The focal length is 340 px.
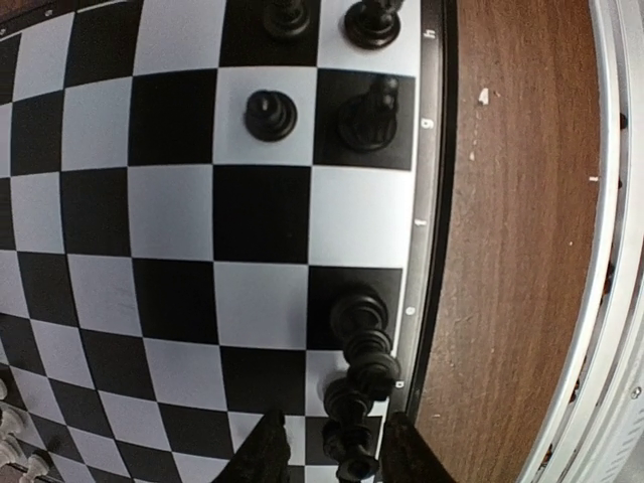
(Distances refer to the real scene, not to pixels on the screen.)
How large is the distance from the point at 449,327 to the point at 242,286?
0.087 meters

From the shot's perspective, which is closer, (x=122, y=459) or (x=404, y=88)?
(x=404, y=88)

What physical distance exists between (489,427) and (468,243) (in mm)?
107

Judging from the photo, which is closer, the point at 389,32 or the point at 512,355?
the point at 389,32

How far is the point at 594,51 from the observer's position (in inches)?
4.28

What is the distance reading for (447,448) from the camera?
155 millimetres

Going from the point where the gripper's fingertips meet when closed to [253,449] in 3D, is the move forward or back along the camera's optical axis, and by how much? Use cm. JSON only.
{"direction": "back", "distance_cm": 2.3}

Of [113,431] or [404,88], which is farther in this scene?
[113,431]

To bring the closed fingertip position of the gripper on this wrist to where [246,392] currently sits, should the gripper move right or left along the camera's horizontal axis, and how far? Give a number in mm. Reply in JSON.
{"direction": "left", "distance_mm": 34}

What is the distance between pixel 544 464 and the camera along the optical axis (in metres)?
0.170

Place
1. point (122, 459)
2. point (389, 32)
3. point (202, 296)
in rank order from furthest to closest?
point (122, 459) > point (202, 296) > point (389, 32)

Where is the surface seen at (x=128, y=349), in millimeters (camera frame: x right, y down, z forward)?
(-80, 39, 114)

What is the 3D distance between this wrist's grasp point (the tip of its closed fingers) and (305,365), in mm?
29

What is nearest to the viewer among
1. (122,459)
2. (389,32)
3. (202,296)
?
(389,32)

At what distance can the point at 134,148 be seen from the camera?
9.7 centimetres

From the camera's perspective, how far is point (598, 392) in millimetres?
154

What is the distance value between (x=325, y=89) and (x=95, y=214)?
0.091 m

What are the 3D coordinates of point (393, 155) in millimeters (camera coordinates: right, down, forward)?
(20, -30, 102)

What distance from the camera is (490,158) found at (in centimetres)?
12.0

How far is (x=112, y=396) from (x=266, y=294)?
0.092 metres

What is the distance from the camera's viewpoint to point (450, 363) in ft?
0.462

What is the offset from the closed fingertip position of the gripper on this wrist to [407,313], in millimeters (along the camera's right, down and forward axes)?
(25, -31, 22)

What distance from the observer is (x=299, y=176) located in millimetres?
102

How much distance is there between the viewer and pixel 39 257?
0.104m

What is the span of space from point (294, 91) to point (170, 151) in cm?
4.4

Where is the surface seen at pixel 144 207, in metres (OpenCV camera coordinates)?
(-0.063, -0.015, 0.102)

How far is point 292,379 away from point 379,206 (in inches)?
2.75
